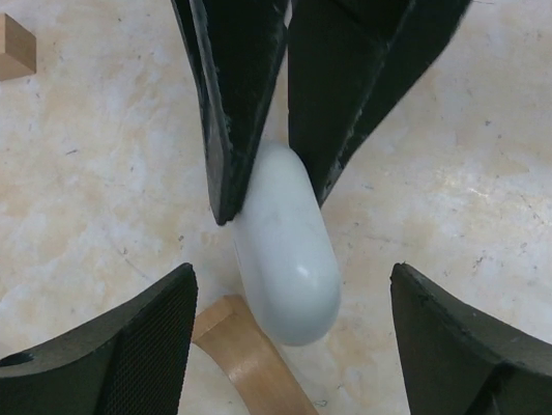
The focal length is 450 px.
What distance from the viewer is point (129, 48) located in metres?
0.265

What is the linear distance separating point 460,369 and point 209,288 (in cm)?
16.0

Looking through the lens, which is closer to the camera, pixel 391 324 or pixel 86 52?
pixel 391 324

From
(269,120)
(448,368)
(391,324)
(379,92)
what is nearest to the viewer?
(448,368)

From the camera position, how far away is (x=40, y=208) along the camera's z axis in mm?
257

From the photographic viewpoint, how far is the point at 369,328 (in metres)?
0.211

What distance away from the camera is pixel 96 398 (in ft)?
0.239

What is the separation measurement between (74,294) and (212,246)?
0.081 m

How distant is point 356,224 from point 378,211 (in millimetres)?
13

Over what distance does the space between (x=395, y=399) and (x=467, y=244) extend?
0.264 feet

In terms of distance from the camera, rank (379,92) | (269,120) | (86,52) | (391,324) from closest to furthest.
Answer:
(379,92) < (391,324) < (269,120) < (86,52)

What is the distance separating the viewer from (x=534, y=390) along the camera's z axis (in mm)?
60

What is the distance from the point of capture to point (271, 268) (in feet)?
0.410

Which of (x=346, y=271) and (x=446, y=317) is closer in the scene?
(x=446, y=317)

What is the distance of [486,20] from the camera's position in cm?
22.8

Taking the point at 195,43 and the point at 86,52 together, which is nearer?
the point at 195,43

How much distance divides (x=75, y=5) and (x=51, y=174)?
4.18 inches

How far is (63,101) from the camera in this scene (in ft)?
0.877

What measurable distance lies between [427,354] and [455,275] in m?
0.112

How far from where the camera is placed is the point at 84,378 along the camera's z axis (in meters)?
0.068

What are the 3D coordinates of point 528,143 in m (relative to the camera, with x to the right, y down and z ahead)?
(0.123, -0.031, 0.212)

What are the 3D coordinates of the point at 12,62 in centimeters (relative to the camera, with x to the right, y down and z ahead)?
(-15.0, -8.2, 26.1)

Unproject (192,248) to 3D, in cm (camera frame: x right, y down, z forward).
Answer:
(-4.3, 2.1, 23.5)
